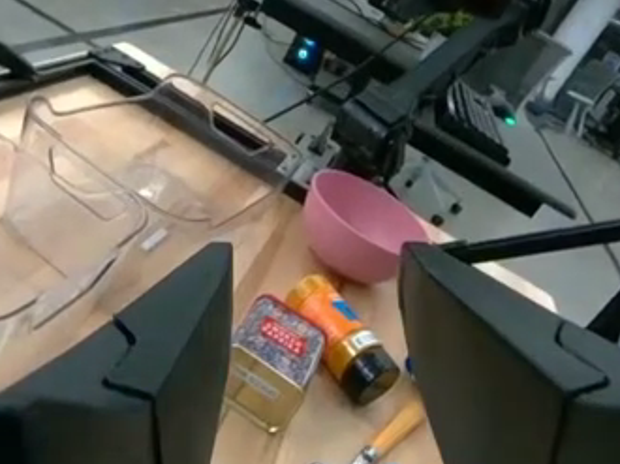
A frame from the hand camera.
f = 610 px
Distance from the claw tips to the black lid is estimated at 41.3 cm.
